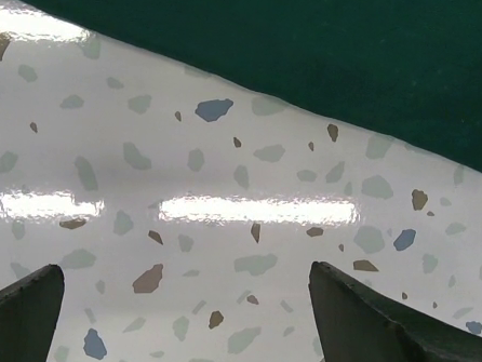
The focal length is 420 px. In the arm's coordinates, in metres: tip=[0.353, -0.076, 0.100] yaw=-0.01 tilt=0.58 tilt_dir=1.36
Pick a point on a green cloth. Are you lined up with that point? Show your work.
Green cloth: pixel (409, 38)
Spot straight below the gripper: (172, 200)
Gap right in the picture ≈ 0.125 m
Gap up in the picture ≈ 0.086 m
Picture right, in the arm's axes = (cos(yaw), sin(yaw)) = (cos(-0.01), sin(-0.01)) = (1.000, -0.010)
Picture up, in the arm's axes = (-sin(yaw), cos(yaw)) = (0.010, 1.000)
Move = gap right · picture right + gap up · picture up = 0.125 · (1.000, -0.010) + 0.086 · (0.010, 1.000) = (0.126, 0.085) m
New position = tip + move = (0.353, -0.076) + (0.126, 0.085) = (0.479, 0.009) m
Distance to move = √(0.126² + 0.085²) = 0.152 m
Lined up (within 0.02 m)? 0.152 ≥ 0.02, so no
